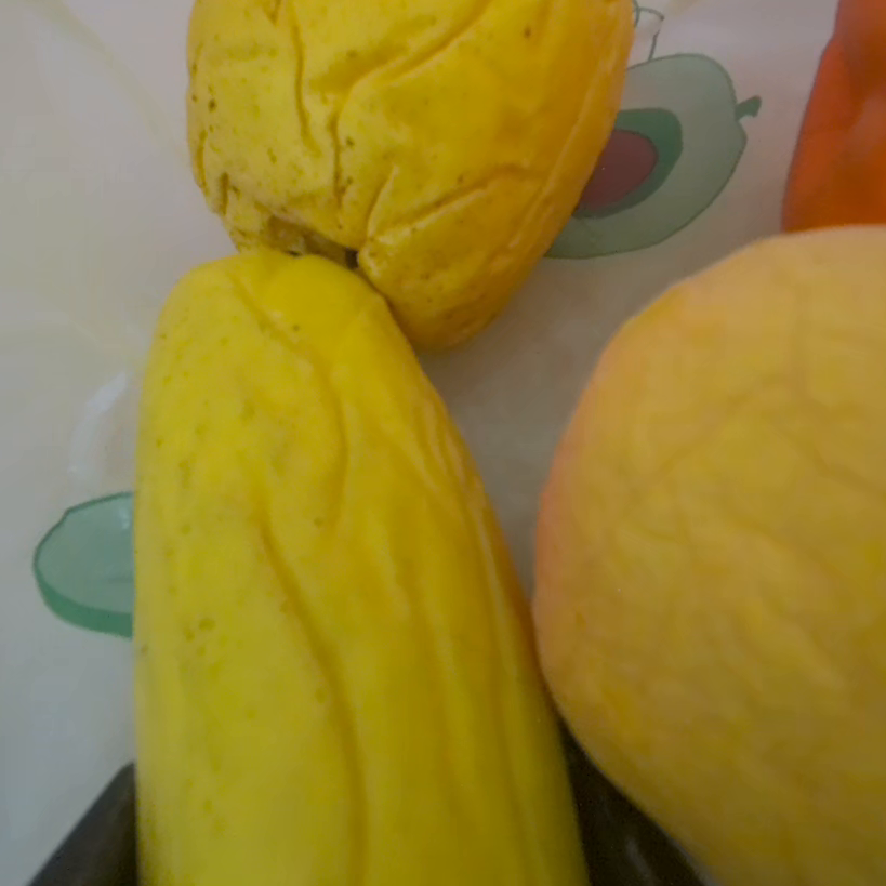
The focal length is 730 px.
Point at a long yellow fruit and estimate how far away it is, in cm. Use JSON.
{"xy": [357, 818], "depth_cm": 6.5}
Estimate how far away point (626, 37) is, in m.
0.101
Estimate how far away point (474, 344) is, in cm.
13.6
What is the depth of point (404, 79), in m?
0.087
